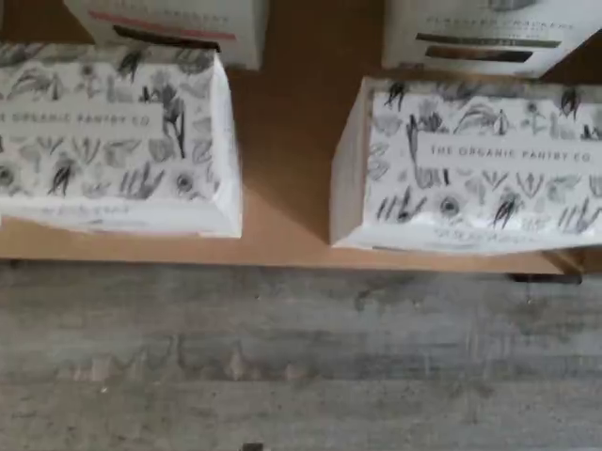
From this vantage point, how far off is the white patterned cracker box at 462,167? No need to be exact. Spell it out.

twenty-three centimetres

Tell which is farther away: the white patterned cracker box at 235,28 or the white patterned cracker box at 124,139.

the white patterned cracker box at 235,28

